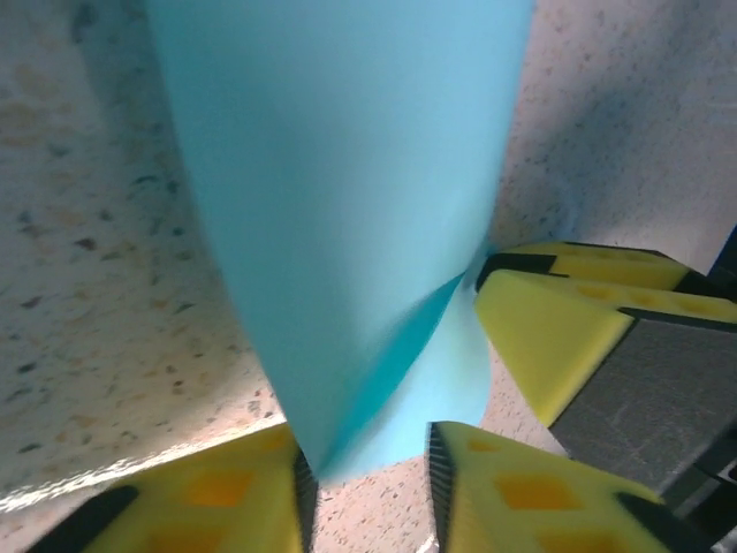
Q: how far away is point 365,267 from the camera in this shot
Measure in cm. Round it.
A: It's roughly 10 centimeters from the lens.
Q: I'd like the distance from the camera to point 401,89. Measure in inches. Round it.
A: It's 4 inches away.
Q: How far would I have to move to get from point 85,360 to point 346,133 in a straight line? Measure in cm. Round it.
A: They're about 6 centimeters apart.
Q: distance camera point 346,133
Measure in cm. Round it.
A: About 8 centimeters from the camera.
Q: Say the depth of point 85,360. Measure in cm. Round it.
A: That's 7 centimeters.
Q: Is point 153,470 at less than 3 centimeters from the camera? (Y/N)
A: N
